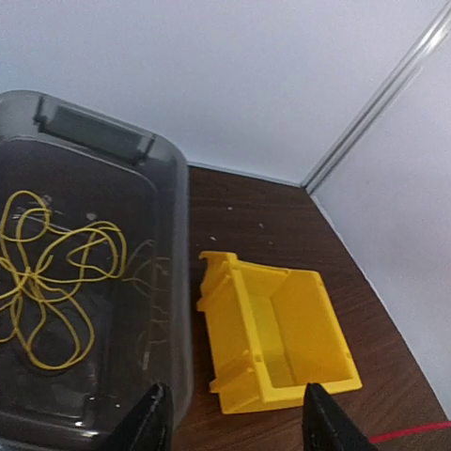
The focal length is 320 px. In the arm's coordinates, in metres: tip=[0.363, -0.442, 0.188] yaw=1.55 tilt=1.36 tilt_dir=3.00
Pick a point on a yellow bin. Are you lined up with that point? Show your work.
Yellow bin: at (277, 340)
Going straight down, the gripper lands: below the picture
Error right in the picture ≈ 0.151 m
Error up in the picture ≈ 0.163 m
Picture right, in the arm's axes = (cos(yaw), sin(yaw)) = (cos(1.55), sin(1.55)) = (0.021, 1.000)
Picture up, in the arm's axes = (-sin(yaw), cos(yaw)) = (-1.000, 0.021)
Move = error right × picture right + error up × picture up = 0.151 × (0.021, 1.000) + 0.163 × (-1.000, 0.021) = (-0.160, 0.154) m
Target = tip + move = (0.363, -0.442) + (-0.160, 0.154) = (0.203, -0.288) m
Length of the move = √((-0.160)² + 0.154²) = 0.222 m
Lined up (within 0.02 m)? 0.222 ≥ 0.02, so no
